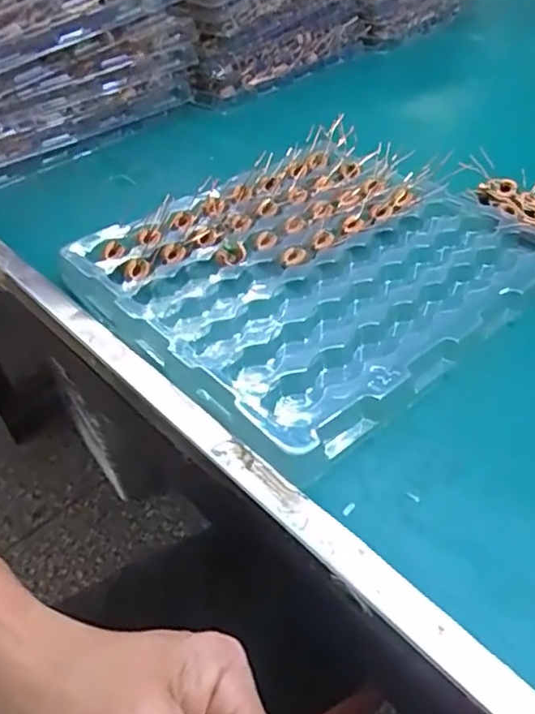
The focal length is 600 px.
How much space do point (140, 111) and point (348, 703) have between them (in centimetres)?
62.0

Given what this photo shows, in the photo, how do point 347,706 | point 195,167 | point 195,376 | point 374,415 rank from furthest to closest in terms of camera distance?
point 195,167, point 347,706, point 195,376, point 374,415

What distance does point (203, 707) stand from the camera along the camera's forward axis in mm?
254

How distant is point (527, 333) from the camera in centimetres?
39.0

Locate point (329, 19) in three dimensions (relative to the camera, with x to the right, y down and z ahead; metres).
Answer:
(0.087, -0.479, 0.806)

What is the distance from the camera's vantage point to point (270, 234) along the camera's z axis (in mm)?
467

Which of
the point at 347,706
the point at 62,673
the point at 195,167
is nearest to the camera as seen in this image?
the point at 62,673

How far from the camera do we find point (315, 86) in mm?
775

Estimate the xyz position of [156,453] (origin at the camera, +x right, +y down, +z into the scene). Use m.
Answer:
(-0.187, 0.161, 1.073)

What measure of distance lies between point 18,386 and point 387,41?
0.941m

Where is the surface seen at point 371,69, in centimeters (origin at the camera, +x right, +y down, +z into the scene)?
(15.3, -42.4, 83.9)

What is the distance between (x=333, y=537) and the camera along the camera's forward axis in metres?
0.294

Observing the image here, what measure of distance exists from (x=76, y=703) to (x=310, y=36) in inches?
32.06

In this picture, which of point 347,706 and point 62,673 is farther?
point 347,706

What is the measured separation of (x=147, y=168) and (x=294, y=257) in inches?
9.79

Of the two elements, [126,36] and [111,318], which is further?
[126,36]

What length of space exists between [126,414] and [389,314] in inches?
29.79

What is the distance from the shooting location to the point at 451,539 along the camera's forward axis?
36.4cm

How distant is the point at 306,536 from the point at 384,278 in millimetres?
203

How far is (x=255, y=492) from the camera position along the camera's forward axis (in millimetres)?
316

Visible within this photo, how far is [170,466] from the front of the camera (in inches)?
42.11

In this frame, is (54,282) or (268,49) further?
(268,49)

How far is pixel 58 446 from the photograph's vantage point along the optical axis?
1.251 meters
